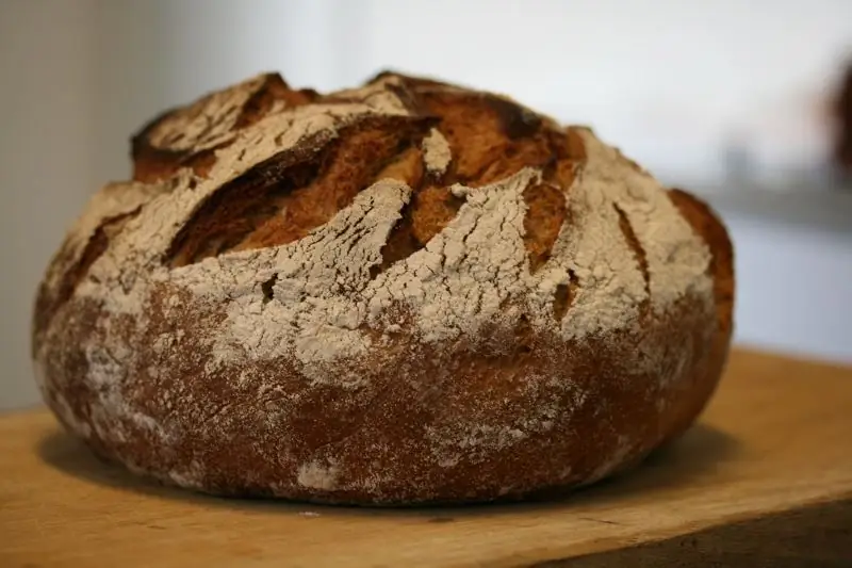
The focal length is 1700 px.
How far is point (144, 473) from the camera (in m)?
0.62
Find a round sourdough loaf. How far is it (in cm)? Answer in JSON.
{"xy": [379, 303], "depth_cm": 57.8}
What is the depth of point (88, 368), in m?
0.61
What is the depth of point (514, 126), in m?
0.64
